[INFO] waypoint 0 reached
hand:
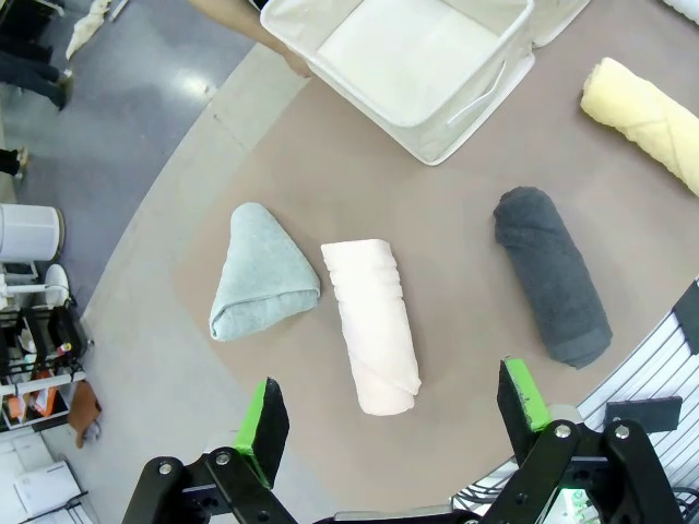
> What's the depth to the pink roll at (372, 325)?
Around 45.9 cm.
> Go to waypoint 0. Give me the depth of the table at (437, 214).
Around 49.7 cm.
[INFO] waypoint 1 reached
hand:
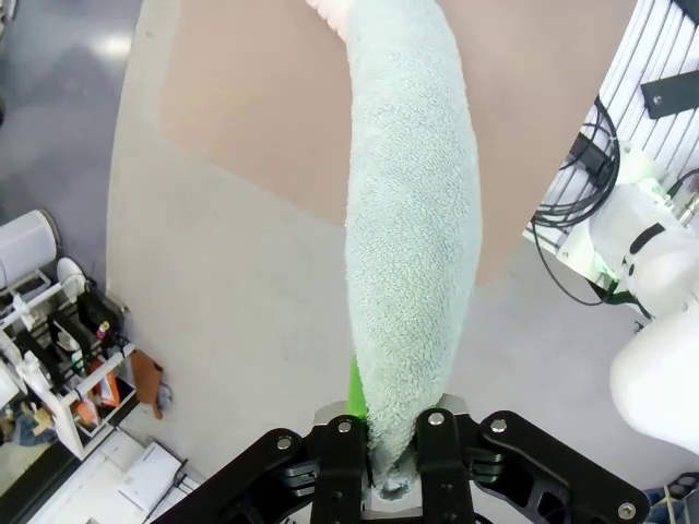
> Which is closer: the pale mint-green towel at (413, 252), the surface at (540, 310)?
The pale mint-green towel at (413, 252).
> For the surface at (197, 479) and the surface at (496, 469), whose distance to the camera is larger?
The surface at (197, 479).
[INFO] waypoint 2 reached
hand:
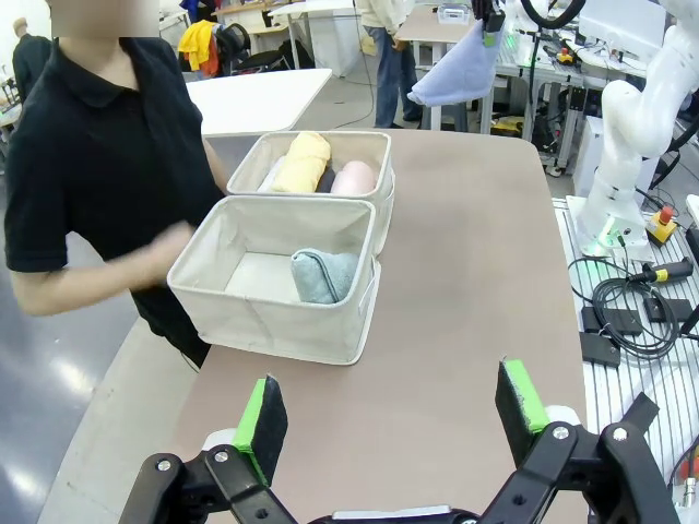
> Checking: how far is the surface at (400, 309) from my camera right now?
Around 64.1 cm.
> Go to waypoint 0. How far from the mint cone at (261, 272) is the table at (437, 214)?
Around 23.3 cm.
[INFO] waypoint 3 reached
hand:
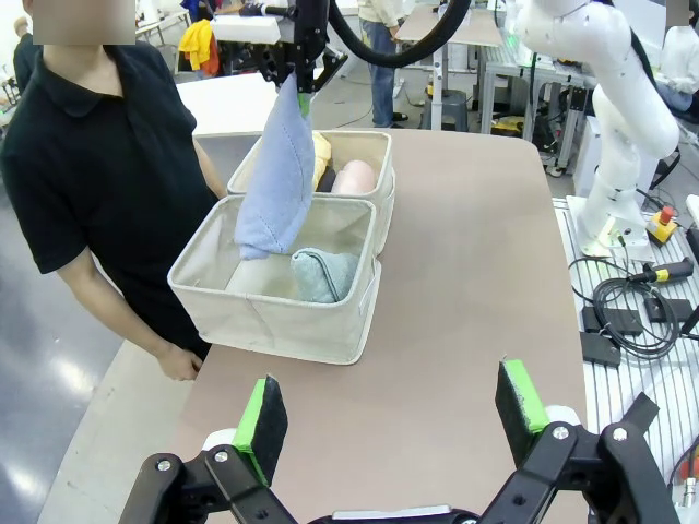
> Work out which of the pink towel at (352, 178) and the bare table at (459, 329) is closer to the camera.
The bare table.
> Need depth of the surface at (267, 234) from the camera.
Around 46.6 cm.
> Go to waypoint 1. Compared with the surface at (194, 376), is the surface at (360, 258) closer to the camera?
Yep.
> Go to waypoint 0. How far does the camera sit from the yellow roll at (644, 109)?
Around 32.5 cm.
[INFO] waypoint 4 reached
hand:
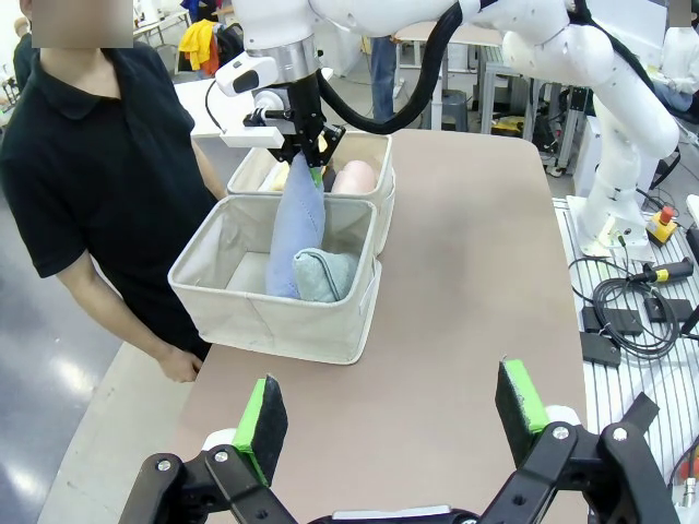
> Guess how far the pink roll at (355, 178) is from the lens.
Around 77.0 cm.
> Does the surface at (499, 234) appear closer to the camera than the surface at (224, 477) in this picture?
Nope.
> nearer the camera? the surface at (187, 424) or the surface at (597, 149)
The surface at (187, 424).
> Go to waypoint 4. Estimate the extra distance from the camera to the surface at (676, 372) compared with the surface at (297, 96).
Around 16.7 cm.
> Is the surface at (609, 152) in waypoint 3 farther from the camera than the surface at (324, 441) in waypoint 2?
Yep.
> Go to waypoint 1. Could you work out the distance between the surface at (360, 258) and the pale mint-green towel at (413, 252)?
Around 1.8 cm.
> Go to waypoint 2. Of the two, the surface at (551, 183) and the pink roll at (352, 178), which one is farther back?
The surface at (551, 183).
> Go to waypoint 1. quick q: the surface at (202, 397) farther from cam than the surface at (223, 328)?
Yep.
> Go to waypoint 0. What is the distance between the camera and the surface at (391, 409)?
Around 45.4 cm.
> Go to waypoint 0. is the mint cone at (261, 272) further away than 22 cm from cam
Yep.
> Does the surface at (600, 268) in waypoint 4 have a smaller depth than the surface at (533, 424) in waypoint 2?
Nope.
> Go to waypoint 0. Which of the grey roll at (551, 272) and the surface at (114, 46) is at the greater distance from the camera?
The surface at (114, 46).
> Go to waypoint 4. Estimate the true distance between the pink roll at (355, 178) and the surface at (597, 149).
Around 184.5 cm.
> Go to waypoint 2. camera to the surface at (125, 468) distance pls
Around 126.4 cm.
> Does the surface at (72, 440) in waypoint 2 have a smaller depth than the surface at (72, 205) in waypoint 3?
Nope.
